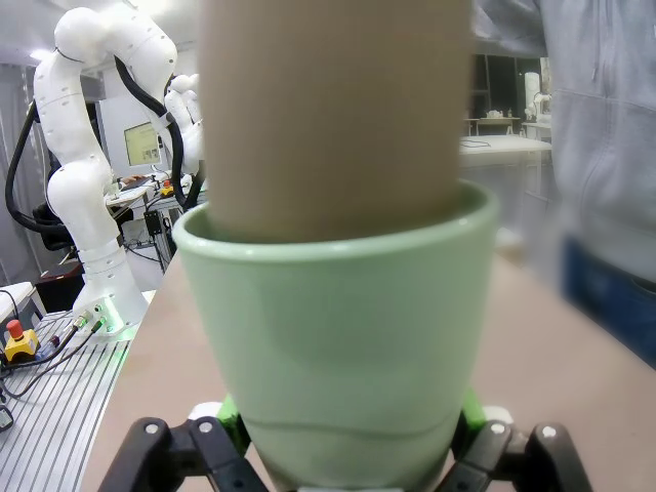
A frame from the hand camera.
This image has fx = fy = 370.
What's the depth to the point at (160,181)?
2.594 meters
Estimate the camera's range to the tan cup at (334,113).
0.059 meters
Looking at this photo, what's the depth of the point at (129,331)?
0.747 meters
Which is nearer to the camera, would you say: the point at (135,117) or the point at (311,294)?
the point at (311,294)
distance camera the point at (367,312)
0.063 meters
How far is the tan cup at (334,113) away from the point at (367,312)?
0.035 meters
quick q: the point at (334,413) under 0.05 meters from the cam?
no
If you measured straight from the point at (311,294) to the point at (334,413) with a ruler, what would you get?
0.032 meters
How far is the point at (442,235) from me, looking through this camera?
0.060 meters
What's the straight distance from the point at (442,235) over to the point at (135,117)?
4.078 meters
